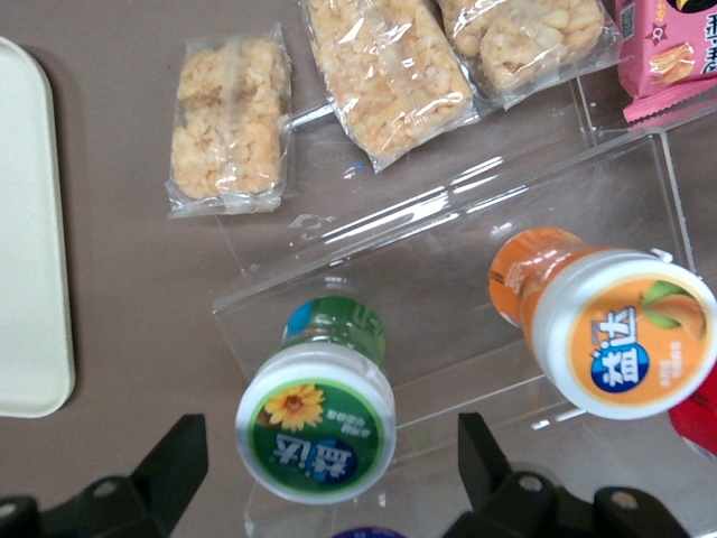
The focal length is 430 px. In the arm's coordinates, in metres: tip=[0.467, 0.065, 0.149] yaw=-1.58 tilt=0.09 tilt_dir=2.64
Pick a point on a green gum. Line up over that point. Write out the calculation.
Green gum: at (317, 420)
Spot straight below the gripper: (336, 417)
Gap right in the image ≈ -0.005 m
Gap up in the image ≈ 0.006 m
Image right, in the arm's axes = (cos(yaw), sin(yaw)) = (cos(-1.58), sin(-1.58)) = (-0.009, -1.000)
Image up, in the arm's axes = (-sin(yaw), cos(yaw)) = (1.000, -0.009)
Move = gap right × image right + gap up × image up = -0.005 × (-0.009, -1.000) + 0.006 × (1.000, -0.009) = (0.006, 0.005) m
Target = tip + move = (0.467, 0.065) + (0.006, 0.005) = (0.473, 0.070) m
Distance to move = √(0.006² + 0.005²) = 0.008 m
Lined up before the move (within 0.02 m)? 0.008 < 0.02, so yes
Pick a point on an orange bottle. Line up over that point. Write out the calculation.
Orange bottle: at (611, 325)
Spot straight below the gripper: (336, 417)
Gap right in the image ≈ 0.088 m
Gap up in the image ≈ 0.039 m
Image right, in the arm's axes = (cos(yaw), sin(yaw)) = (cos(-1.58), sin(-1.58)) = (-0.009, -1.000)
Image up, in the arm's axes = (-sin(yaw), cos(yaw)) = (1.000, -0.009)
Move = gap right × image right + gap up × image up = 0.088 × (-0.009, -1.000) + 0.039 × (1.000, -0.009) = (0.038, -0.088) m
Target = tip + move = (0.467, 0.065) + (0.038, -0.088) = (0.505, -0.023) m
Distance to move = √(0.038² + (-0.088)²) = 0.096 m
Lined up before the move (within 0.02 m)? 0.096 ≥ 0.02, so no
